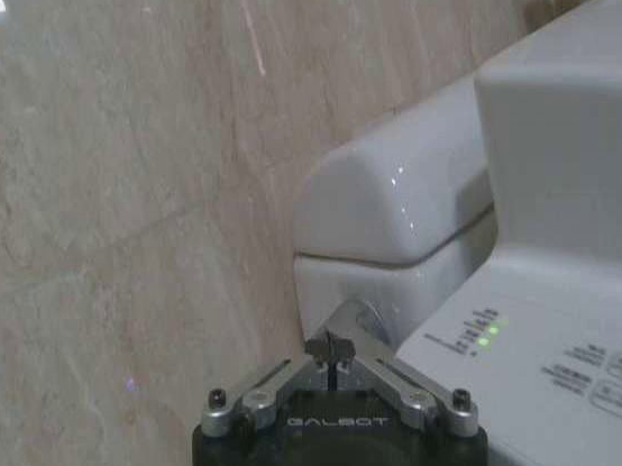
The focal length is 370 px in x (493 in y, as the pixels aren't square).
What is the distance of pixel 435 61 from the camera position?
48.9 centimetres

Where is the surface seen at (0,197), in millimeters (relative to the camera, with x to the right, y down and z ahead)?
(-225, -20, 261)

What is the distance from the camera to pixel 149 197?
31.1 centimetres

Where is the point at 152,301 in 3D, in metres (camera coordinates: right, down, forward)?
(-0.137, 0.045, 0.310)

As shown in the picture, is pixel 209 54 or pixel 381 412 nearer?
pixel 381 412

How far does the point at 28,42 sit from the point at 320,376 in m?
0.293

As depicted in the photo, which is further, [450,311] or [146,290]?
[146,290]

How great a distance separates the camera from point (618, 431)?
0.381 feet

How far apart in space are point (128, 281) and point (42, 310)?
0.060 meters

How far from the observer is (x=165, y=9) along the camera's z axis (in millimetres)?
324

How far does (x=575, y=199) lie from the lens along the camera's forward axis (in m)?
0.170

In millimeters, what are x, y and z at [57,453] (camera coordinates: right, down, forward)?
(-194, 126, 274)

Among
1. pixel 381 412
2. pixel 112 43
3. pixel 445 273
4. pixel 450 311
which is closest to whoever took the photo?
pixel 381 412

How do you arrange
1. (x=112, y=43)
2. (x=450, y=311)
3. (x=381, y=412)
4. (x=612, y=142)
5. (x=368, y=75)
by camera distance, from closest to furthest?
(x=381, y=412) → (x=612, y=142) → (x=450, y=311) → (x=112, y=43) → (x=368, y=75)

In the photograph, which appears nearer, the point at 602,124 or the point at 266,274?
the point at 602,124

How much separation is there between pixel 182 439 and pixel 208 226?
14.6 centimetres

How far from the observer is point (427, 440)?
0.114 metres

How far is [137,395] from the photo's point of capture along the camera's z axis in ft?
0.995

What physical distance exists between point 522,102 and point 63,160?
31.5 cm

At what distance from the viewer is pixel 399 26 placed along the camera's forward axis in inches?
17.91

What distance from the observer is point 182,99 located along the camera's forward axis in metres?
0.327

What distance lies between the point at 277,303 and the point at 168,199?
130mm

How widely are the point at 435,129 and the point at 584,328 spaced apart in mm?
149
